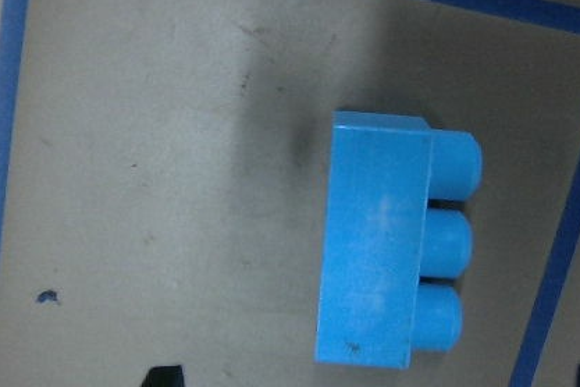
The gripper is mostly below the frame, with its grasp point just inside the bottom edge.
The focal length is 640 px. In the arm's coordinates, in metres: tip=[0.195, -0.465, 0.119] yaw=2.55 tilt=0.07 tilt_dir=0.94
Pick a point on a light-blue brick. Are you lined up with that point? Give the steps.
Light-blue brick: pixel (394, 240)
Spot straight below the gripper: (369, 257)
Gap right in the picture ~ 0.009 m
Gap up in the picture ~ 0.008 m
Picture right, in the arm's axes = (cos(yaw), sin(yaw)) = (cos(2.55), sin(2.55)) = (-0.830, 0.558)
Picture up, in the arm's axes = (-sin(yaw), cos(yaw)) = (-0.558, -0.830)
Move = gap right * picture right + gap up * picture up = 0.009 * (-0.830, 0.558) + 0.008 * (-0.558, -0.830) = (-0.012, -0.002) m
Goal = tip + move = (0.195, -0.465) + (-0.012, -0.002) = (0.183, -0.467) m
Distance to move = sqrt((-0.012)**2 + (-0.002)**2) = 0.012 m
Lined up (within 0.02 m)? 0.012 < 0.02, so yes
